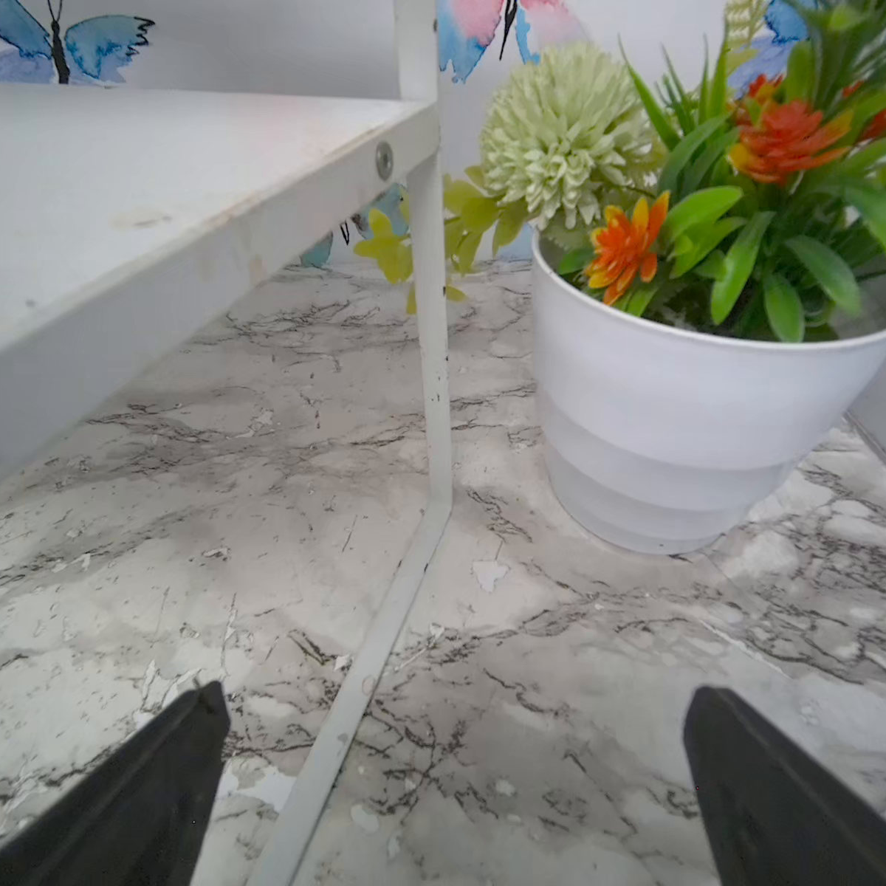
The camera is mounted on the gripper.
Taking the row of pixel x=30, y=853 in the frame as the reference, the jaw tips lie above it.
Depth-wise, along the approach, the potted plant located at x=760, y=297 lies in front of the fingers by 9.9 cm.
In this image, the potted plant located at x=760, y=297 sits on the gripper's right.
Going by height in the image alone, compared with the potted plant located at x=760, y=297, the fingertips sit lower.
